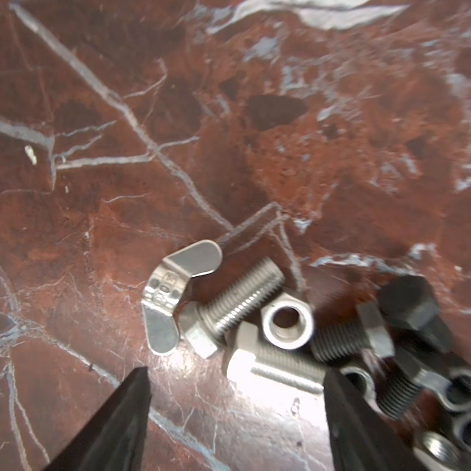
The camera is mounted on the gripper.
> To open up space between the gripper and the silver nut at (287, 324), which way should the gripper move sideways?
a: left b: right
a
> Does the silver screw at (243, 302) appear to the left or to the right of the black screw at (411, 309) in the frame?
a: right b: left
b
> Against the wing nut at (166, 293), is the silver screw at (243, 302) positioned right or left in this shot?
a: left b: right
b
